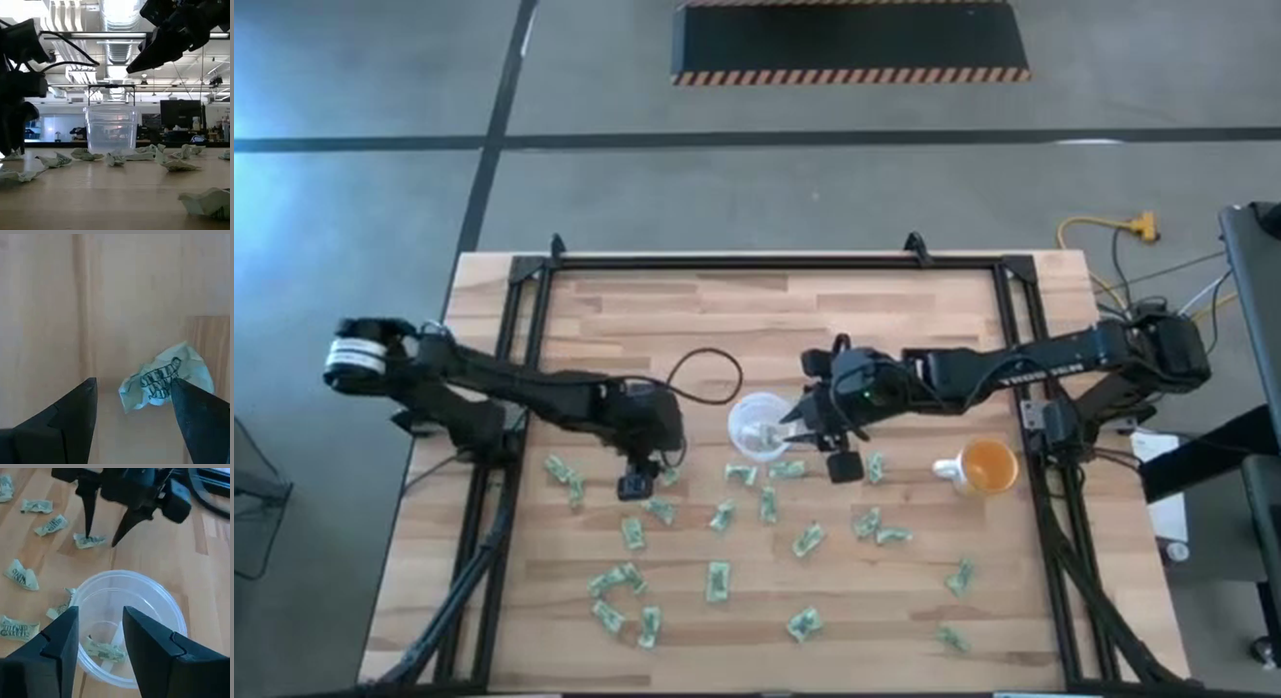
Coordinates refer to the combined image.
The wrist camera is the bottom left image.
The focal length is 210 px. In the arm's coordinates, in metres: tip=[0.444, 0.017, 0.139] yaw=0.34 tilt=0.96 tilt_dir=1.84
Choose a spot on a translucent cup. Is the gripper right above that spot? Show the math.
Translucent cup: pixel (146, 601)
Spot straight below the gripper: (90, 652)
Gap right in the image ≈ 0.062 m
Gap up in the image ≈ 0.062 m
Image right, in the arm's axes = (cos(yaw), sin(yaw)) = (cos(0.34), sin(0.34)) = (0.943, 0.333)
Image up, in the arm's axes = (-sin(yaw), cos(yaw)) = (-0.333, 0.943)
Move = gap right × image right + gap up × image up = 0.062 × (0.943, 0.333) + 0.062 × (-0.333, 0.943) = (0.038, 0.079) m
New position = tip + move = (0.444, 0.017) + (0.038, 0.079) = (0.482, 0.096) m
Length of the move = √(0.038² + 0.079²) = 0.088 m
Lined up (within 0.02 m)? 0.088 ≥ 0.02, so no
